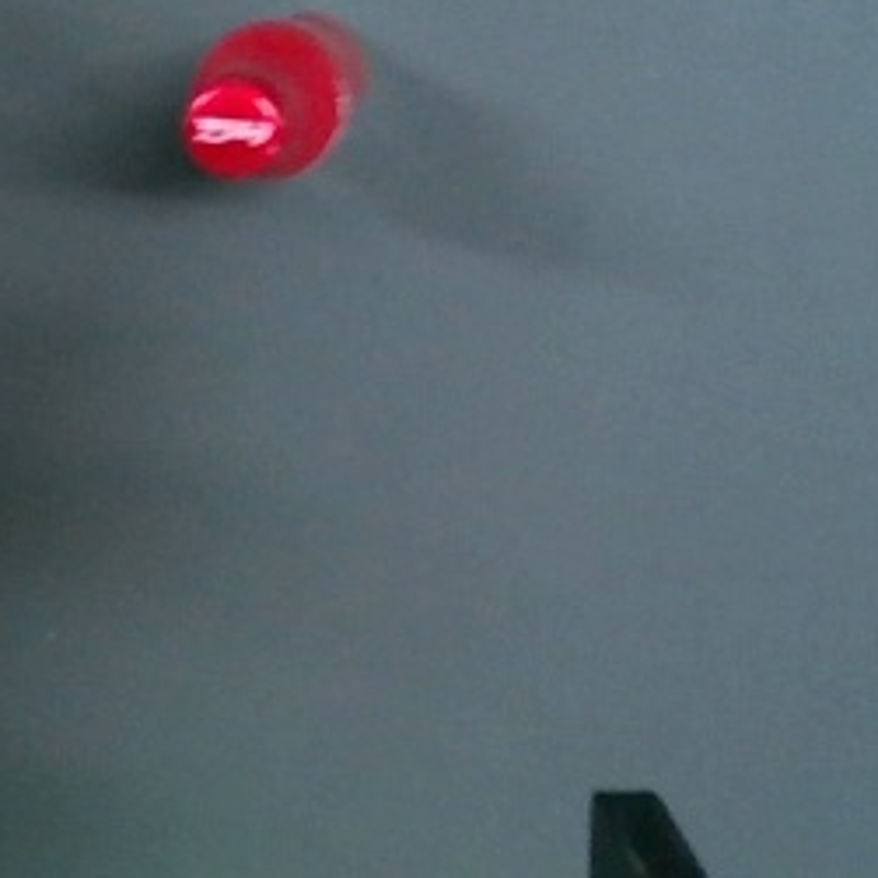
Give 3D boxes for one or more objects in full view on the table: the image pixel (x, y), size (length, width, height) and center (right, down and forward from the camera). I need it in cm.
- red bottle: [271, 99], [4.6, 4.0, 19.0], [-4.7, -12.3, 45.2] cm

